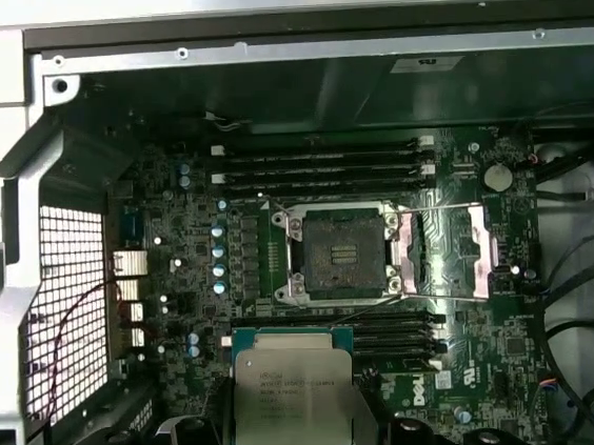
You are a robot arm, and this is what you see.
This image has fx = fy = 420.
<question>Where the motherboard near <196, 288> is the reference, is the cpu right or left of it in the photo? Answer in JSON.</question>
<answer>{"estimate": "right"}</answer>
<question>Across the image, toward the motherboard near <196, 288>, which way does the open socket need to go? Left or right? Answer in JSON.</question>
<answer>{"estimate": "left"}</answer>
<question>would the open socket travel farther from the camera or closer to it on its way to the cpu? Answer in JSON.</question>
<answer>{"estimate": "closer"}</answer>
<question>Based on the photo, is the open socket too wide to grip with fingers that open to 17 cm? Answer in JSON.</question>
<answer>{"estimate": false}</answer>
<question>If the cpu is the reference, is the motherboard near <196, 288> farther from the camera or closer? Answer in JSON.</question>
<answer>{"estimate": "farther"}</answer>
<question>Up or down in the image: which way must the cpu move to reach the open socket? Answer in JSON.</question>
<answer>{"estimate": "up"}</answer>
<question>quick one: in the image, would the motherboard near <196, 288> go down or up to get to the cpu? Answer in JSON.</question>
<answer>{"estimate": "down"}</answer>
